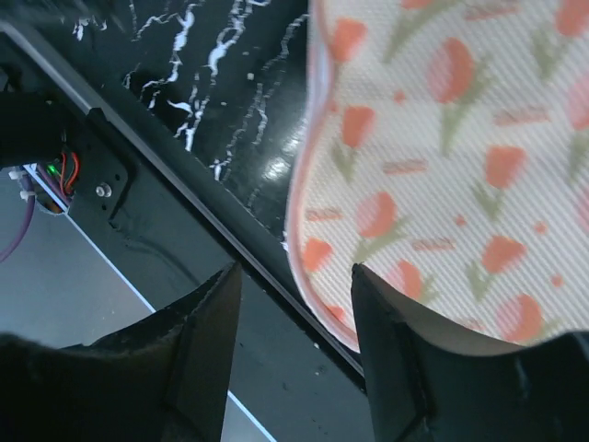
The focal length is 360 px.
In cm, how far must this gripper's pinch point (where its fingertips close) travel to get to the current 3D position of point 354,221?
7.7

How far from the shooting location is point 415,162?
19.2cm

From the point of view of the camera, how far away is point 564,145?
168 mm

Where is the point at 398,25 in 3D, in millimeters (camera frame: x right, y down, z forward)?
(52, -104, 186)

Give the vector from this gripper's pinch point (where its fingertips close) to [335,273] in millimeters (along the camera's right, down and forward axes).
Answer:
(25, 11, 78)

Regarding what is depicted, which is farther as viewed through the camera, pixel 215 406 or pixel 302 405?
pixel 302 405

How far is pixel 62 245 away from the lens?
401 mm

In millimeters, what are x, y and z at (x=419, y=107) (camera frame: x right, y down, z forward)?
(62, -61, 185)

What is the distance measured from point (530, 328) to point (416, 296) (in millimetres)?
62

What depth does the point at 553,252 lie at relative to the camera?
0.597 feet

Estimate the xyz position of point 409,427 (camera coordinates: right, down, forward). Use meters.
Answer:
(0.022, 0.041, 0.071)

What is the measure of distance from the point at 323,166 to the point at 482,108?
0.09 meters

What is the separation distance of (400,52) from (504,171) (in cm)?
8.0

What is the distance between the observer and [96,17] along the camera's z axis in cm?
29.1

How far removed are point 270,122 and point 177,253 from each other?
0.15 meters

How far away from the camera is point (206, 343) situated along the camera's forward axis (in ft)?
0.30

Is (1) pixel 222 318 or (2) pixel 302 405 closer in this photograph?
(1) pixel 222 318

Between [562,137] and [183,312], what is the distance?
7.22 inches

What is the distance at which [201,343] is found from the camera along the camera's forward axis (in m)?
0.09

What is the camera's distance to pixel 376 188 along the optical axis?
20.3 centimetres

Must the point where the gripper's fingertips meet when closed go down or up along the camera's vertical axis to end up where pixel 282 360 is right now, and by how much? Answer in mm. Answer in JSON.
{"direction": "down", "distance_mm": 99}

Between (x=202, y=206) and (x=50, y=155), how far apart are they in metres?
0.15

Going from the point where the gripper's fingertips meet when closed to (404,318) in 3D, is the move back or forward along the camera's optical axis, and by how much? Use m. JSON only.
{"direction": "back", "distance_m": 0.061}

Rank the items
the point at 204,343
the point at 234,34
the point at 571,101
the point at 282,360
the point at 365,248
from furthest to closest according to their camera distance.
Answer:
the point at 282,360
the point at 234,34
the point at 365,248
the point at 571,101
the point at 204,343

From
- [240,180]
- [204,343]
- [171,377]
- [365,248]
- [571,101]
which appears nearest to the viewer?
[171,377]

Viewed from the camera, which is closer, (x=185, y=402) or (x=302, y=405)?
(x=185, y=402)

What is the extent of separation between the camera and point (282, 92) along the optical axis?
24.4 centimetres
